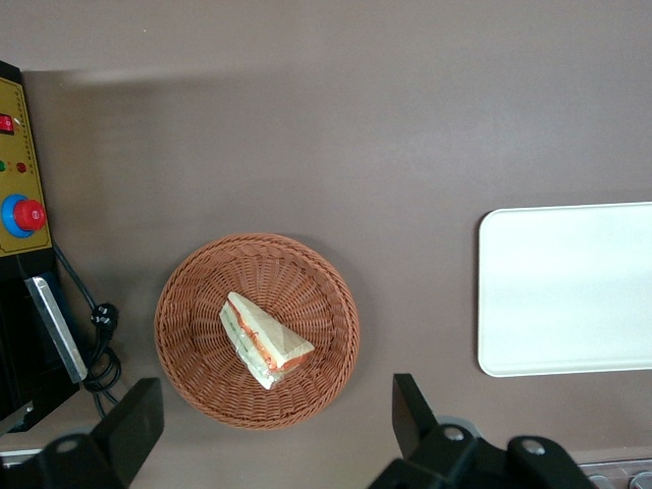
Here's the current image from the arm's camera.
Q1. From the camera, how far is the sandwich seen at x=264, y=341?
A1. 20.2 in from the camera.

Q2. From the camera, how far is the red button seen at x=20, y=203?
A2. 21.0 in from the camera.

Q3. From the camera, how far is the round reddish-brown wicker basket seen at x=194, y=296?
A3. 23.4 in from the camera.

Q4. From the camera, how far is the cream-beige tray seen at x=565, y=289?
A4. 24.0 in from the camera.

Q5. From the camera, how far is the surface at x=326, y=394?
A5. 22.8 in from the camera.

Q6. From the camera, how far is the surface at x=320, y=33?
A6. 22.0 in from the camera.

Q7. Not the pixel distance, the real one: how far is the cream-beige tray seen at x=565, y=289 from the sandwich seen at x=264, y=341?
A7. approx 18.3 in

